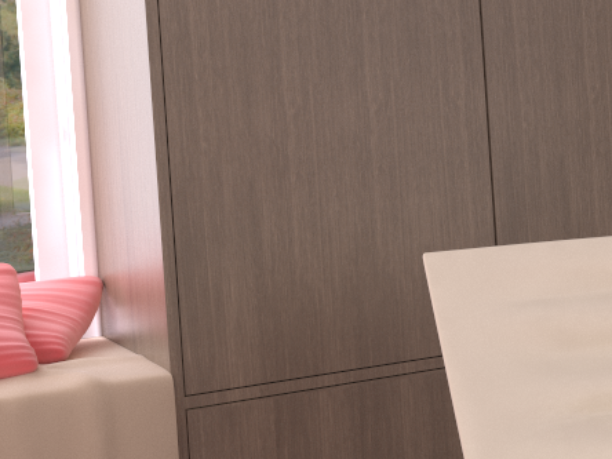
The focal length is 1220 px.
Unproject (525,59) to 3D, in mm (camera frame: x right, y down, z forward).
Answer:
(467, -360, 2558)

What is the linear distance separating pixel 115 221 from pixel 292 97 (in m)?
0.52

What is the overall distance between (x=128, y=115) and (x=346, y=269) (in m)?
0.53

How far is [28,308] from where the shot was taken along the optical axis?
2623 mm

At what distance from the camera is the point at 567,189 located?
2.60 m

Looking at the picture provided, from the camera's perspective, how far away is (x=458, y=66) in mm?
2501

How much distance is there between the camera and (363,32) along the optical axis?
2.42 m

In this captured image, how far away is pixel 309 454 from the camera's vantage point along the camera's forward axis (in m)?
2.41

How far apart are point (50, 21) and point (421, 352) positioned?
1.18 metres

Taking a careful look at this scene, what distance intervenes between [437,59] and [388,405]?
0.71 m

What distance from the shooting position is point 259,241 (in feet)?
7.75

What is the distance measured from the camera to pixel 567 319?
1721mm

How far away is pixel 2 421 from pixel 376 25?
1014 millimetres

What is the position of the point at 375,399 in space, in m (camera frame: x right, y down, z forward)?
(0.14, 0.34, 2.46)

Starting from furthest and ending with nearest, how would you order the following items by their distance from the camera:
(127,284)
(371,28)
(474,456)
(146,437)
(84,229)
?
(84,229) > (127,284) > (371,28) > (146,437) > (474,456)

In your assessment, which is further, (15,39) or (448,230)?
(15,39)

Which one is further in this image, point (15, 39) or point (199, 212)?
point (15, 39)

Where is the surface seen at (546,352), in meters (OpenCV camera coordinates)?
(0.34, 0.17, 1.71)

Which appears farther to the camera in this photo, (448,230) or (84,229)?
(84,229)

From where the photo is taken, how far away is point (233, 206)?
2.34 meters

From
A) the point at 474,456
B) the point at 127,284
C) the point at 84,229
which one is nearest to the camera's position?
the point at 474,456

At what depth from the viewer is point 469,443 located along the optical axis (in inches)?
62.8

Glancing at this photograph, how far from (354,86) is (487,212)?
394 mm
